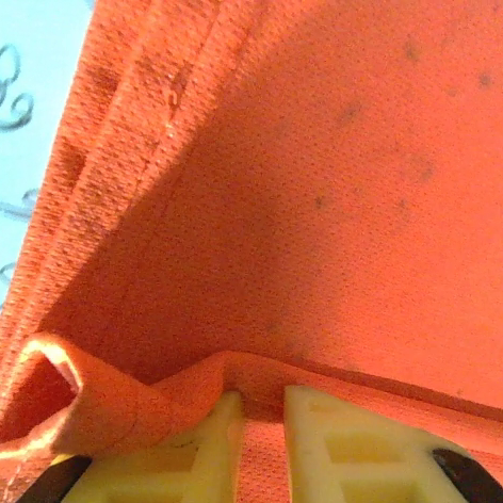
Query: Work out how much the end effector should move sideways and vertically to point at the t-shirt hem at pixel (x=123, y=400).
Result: I'd say 21 millimeters left and 26 millimeters up.
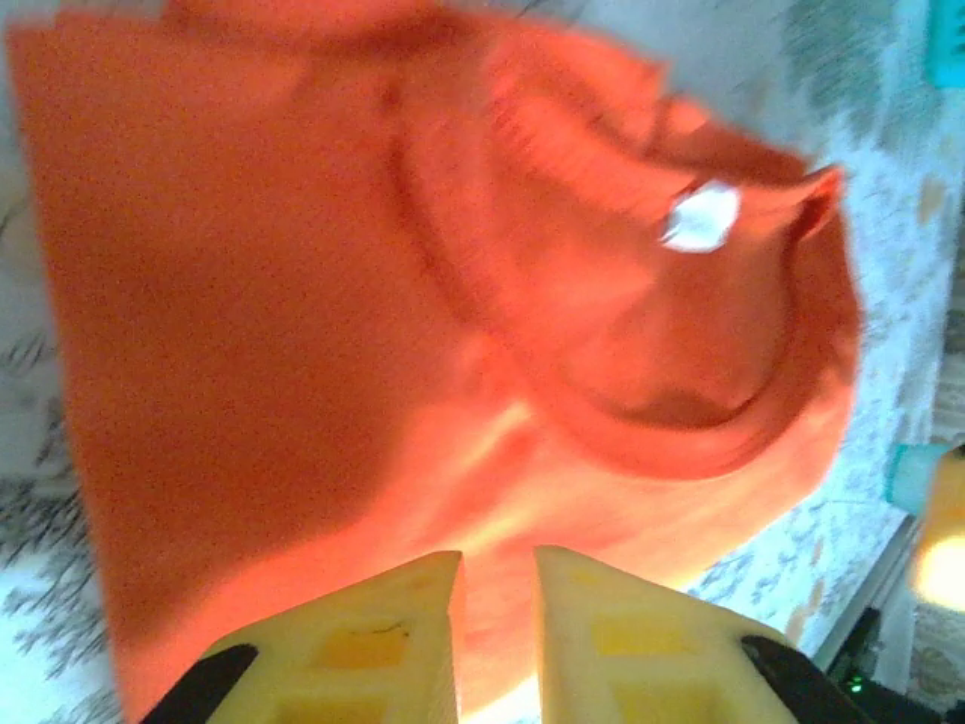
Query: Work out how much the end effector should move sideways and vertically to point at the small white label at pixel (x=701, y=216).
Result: I'd say 56 millimeters right and 38 millimeters up.
